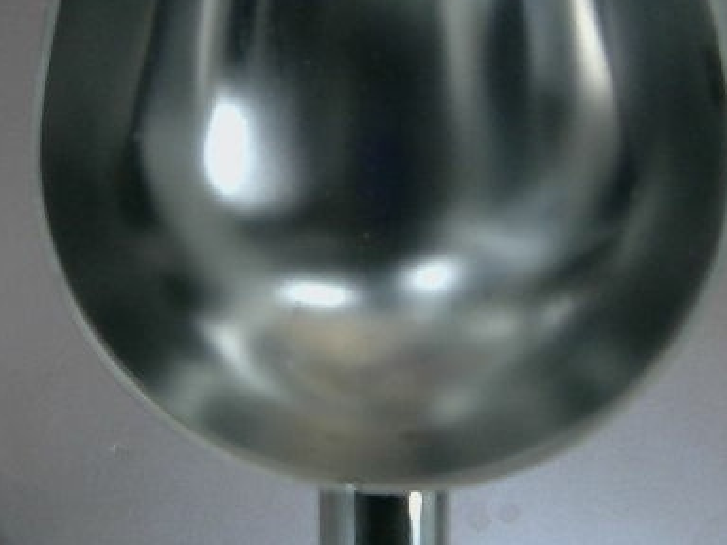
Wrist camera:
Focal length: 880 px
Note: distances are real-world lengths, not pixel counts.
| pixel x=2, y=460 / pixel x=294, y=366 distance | 32.6 cm |
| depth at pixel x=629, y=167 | 13.6 cm |
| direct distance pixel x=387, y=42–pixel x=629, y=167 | 4.2 cm |
